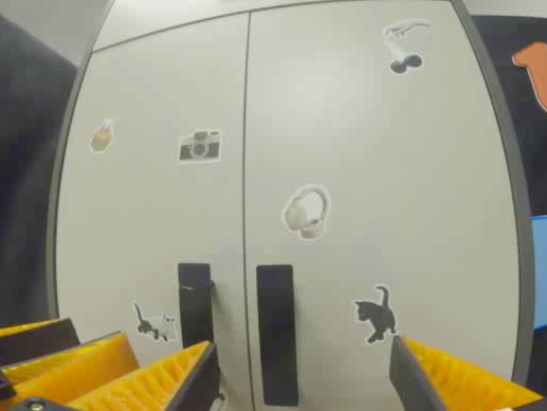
Question: How far is the point at (518, 124) located from the shoe cabinet near (297, 237)? Reply in plain English.
Answer: About 76 cm apart.

Question: What is the distance between the point at (50, 153) and the point at (205, 211), measured point to point? Reply in plain English.
Answer: They're about 86 cm apart.

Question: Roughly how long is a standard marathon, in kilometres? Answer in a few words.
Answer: About 42 kilometres

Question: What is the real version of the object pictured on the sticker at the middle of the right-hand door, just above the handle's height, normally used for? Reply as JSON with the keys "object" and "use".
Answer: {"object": "headphones", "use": "listening to audio"}

Question: What's the range from the camera to the point at (205, 211)? Reply in plain English.
Answer: 33 cm or so.

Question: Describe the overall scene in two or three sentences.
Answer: A pale two-door cabinet fills most of the view, with long dark handles near the middle and several stickers on its doors. Orange and black gripper fingers reach in from the lower corners. Dark surfaces are visible on either side, with bits of orange and blue at the right edge.

Question: Tell me how far into the scene the shoe cabinet near (297, 237) sits, measured from the camera. Reply in plain English.
Answer: Roughly 31 cm from the viewpoint.

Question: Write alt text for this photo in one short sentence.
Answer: Orange gripper fingers in front of a pale cabinet decorated with stickers.

